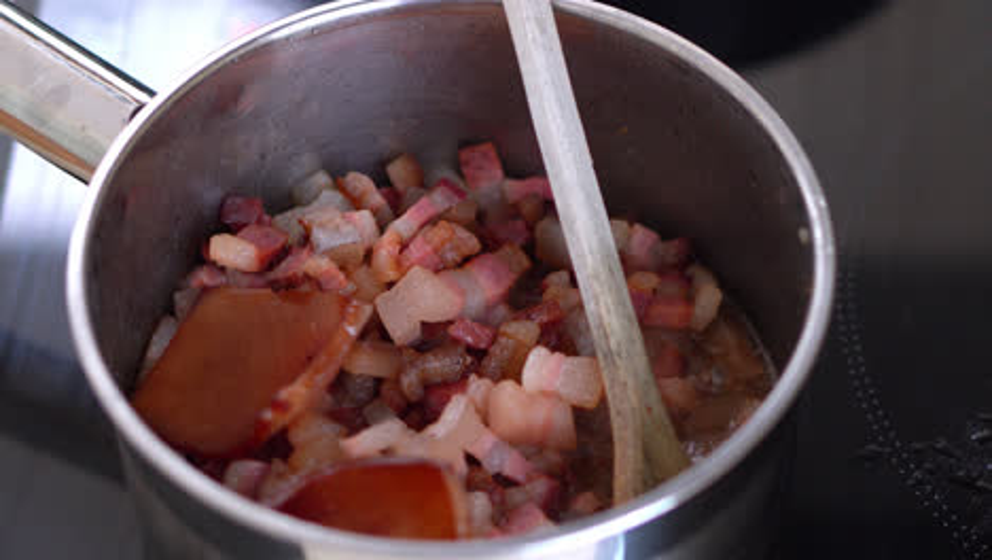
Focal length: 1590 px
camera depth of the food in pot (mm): 412
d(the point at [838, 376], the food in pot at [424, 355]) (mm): 123
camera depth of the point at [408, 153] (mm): 465
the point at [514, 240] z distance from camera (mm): 451
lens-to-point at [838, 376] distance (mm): 453
